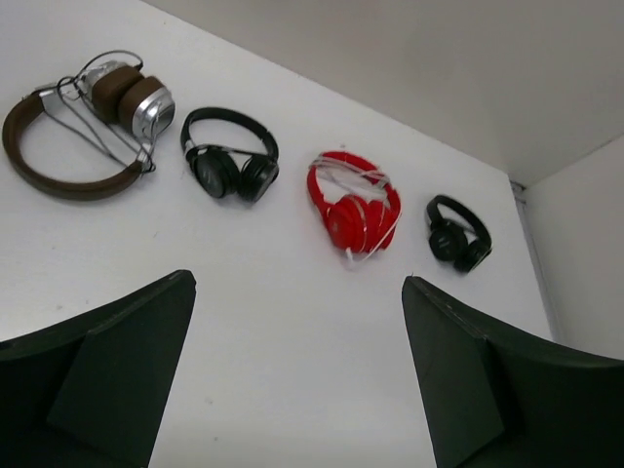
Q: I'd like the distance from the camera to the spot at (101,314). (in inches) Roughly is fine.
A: about 4 in
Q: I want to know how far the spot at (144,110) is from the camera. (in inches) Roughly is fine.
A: about 19 in
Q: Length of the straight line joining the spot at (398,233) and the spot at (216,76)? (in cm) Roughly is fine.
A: about 42 cm
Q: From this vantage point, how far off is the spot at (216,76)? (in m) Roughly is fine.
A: about 0.65 m
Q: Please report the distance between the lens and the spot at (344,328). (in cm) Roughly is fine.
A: about 56 cm
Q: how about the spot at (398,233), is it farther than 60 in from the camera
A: no
